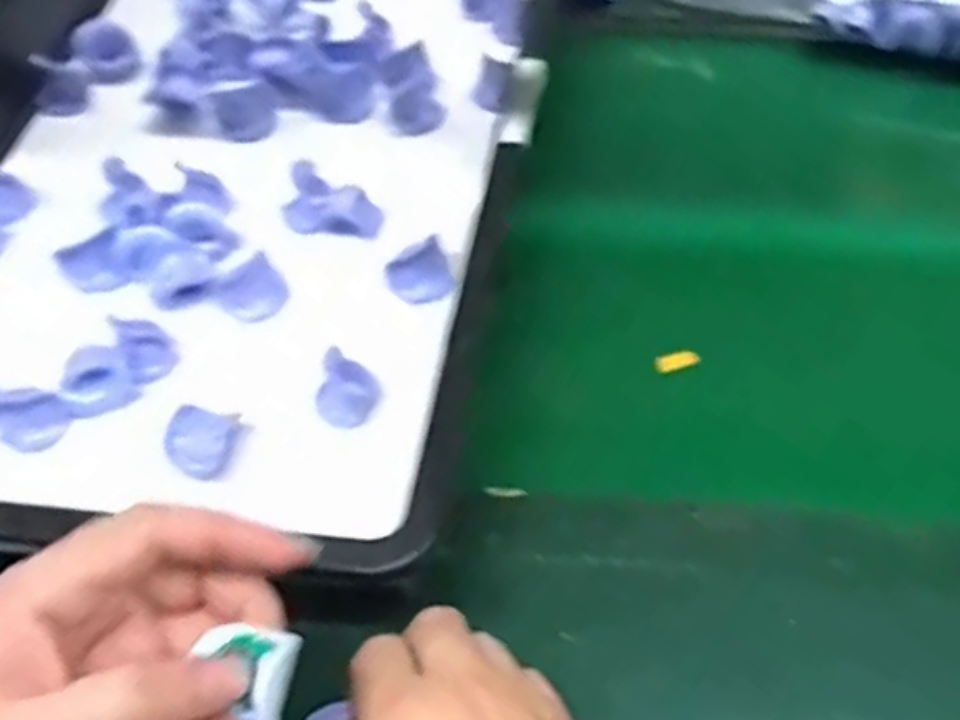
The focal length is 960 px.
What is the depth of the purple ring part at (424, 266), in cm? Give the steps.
Opposite edges: (389, 290), (451, 259)
Physical size ≈ 3.9 cm
Size in the image = √((451 − 389)² + (290 − 259)²) = 69 px
Depth = focal length × physical size / size in the image = 960 × 3.9 / 69 = 54.3 cm
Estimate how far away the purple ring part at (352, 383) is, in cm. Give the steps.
Opposite edges: (337, 347), (337, 429)
Physical size ≈ 4.2 cm
Size in the image = 429 − 347 = 82 px
Depth = focal length × physical size / size in the image = 960 × 4.2 / 82 = 49.2 cm
